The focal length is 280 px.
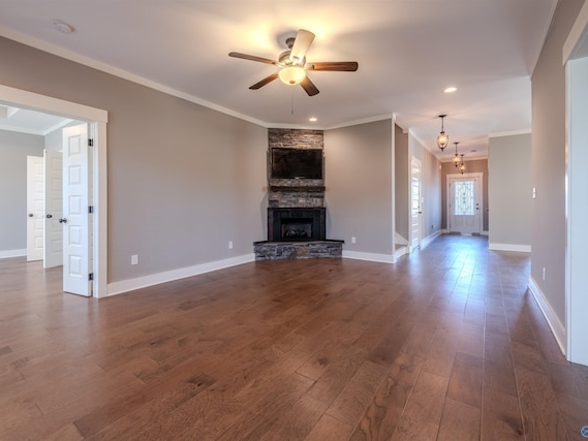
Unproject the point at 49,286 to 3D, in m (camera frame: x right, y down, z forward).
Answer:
(-3.38, 0.91, 3.85)

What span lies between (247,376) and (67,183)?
3574 millimetres

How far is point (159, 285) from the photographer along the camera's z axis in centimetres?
386

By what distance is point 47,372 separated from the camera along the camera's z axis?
184cm

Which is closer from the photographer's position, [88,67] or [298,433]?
[298,433]

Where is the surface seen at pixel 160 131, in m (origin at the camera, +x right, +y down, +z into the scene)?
(-1.88, -1.25, 3.94)

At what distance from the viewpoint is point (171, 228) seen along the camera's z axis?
4.12 m

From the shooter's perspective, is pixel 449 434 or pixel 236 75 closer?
pixel 449 434

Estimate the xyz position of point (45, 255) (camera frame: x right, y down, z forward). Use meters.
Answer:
(-4.46, 0.63, 5.02)

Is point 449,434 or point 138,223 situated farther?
point 138,223

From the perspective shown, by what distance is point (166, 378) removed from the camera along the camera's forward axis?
1.77m

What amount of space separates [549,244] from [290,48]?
315cm

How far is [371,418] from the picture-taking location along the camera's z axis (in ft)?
4.64

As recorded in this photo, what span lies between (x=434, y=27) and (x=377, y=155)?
9.44 ft

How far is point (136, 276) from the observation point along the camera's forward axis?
3.73 meters

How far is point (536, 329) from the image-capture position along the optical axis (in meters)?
2.44

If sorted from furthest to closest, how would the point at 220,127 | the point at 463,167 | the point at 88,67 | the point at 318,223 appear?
the point at 463,167 > the point at 318,223 > the point at 220,127 > the point at 88,67

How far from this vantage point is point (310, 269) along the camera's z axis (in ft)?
15.8

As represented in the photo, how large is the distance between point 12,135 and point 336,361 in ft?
26.4

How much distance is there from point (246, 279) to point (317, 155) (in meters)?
3.18

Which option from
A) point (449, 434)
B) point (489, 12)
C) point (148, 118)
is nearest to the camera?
point (449, 434)

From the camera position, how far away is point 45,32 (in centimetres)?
270

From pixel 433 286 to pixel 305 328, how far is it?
7.10ft
